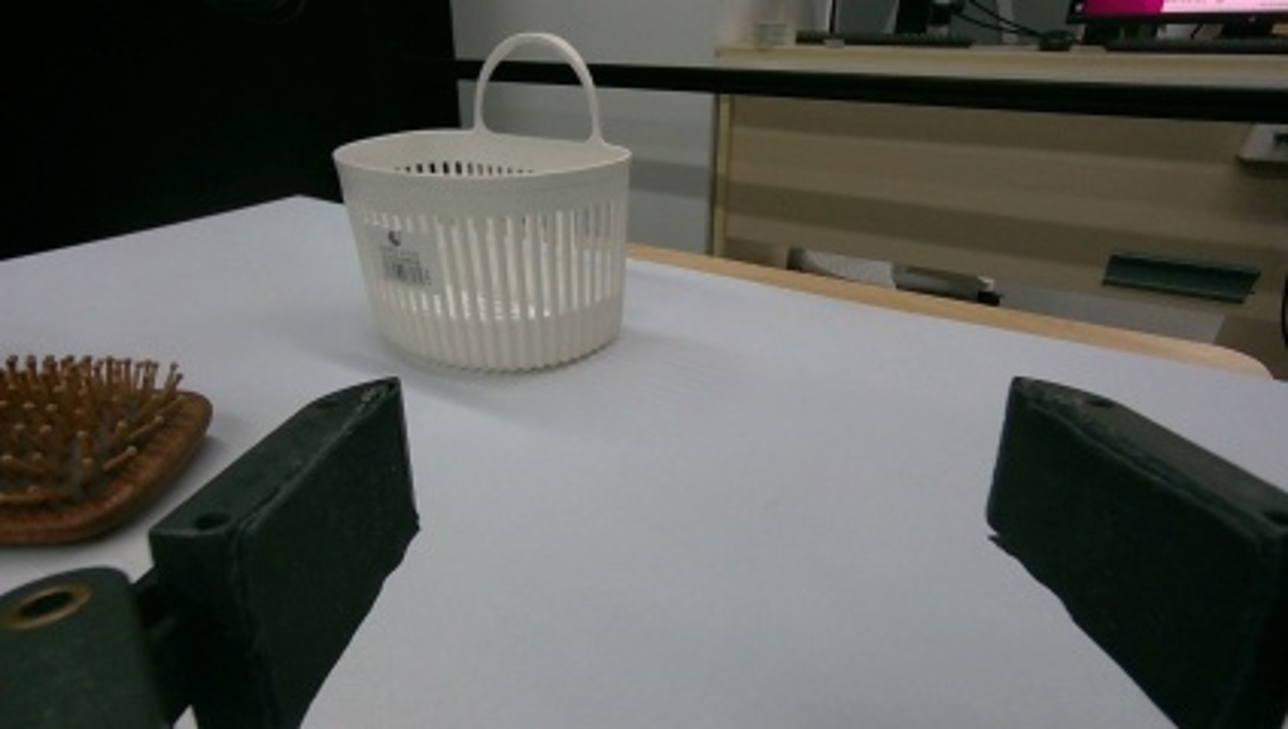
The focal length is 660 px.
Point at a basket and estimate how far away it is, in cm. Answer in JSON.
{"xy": [484, 208], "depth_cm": 29.3}
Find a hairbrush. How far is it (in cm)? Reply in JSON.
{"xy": [104, 423], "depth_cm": 24.6}
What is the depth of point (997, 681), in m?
0.18
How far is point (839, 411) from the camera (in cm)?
30.6
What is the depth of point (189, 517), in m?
0.06
